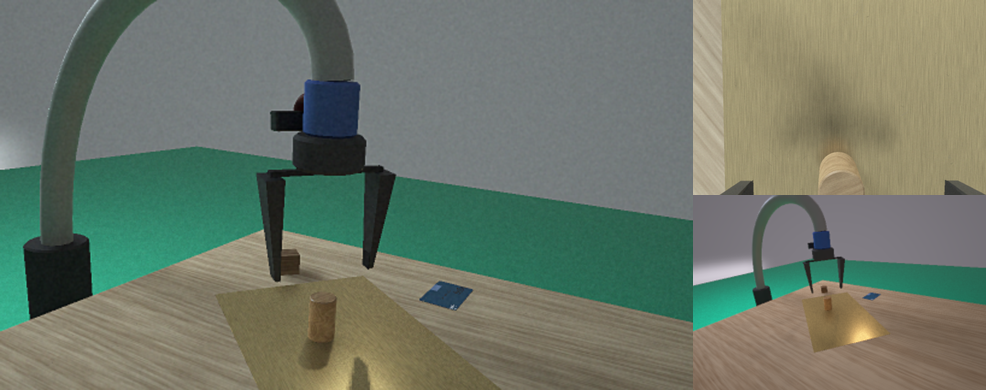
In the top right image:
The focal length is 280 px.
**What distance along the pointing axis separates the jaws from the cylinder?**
2.5 cm

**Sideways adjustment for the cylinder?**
left: 0.5 cm

